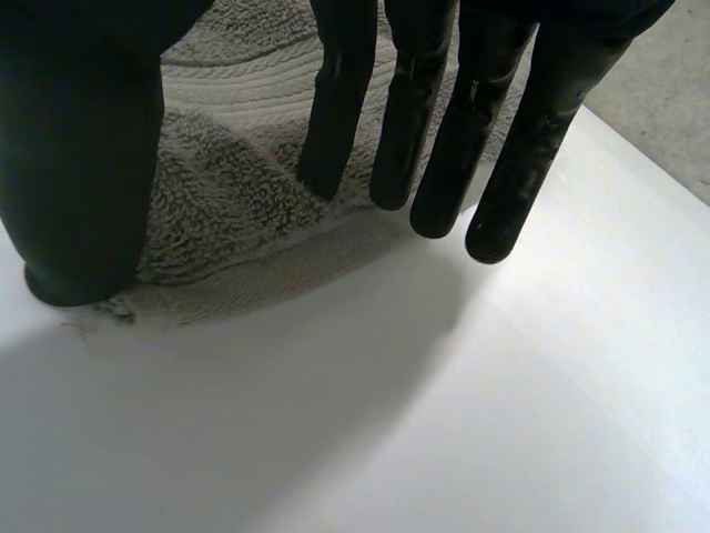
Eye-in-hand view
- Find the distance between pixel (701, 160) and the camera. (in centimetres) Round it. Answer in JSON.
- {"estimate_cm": 54}
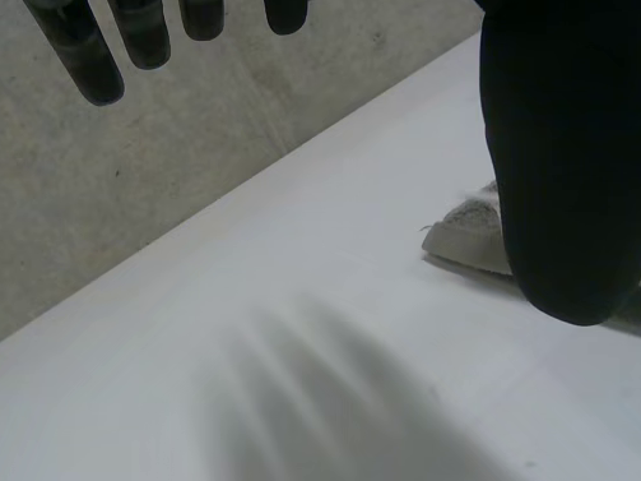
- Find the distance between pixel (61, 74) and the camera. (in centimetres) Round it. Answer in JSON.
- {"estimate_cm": 58}
